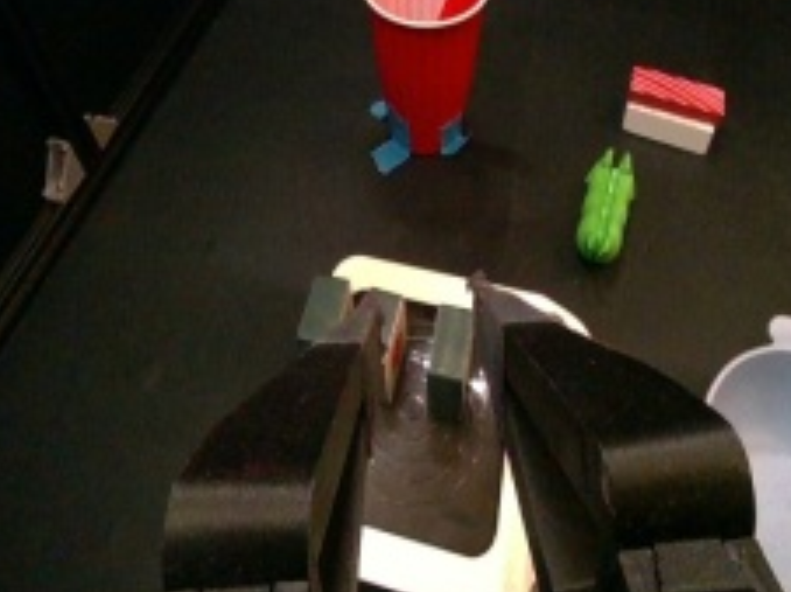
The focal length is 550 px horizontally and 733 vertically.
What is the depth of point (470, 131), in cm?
48.8
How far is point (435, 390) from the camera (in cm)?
31.7
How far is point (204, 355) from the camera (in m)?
0.39
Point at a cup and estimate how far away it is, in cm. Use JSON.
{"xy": [425, 33], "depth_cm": 39.4}
